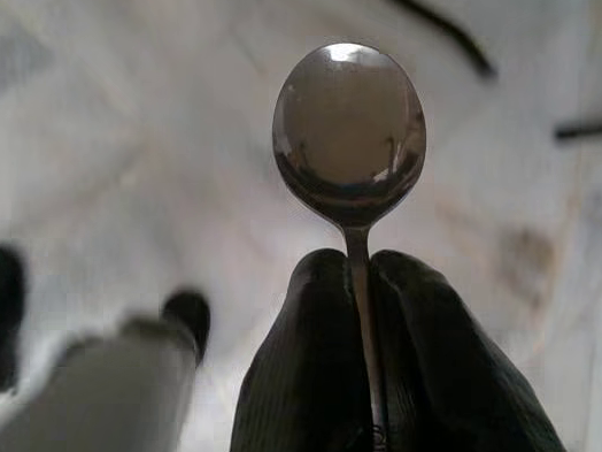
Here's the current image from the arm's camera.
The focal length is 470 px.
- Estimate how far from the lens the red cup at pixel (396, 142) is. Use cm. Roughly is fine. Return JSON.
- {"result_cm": null}
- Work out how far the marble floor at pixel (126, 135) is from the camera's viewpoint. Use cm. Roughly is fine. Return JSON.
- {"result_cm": 65}
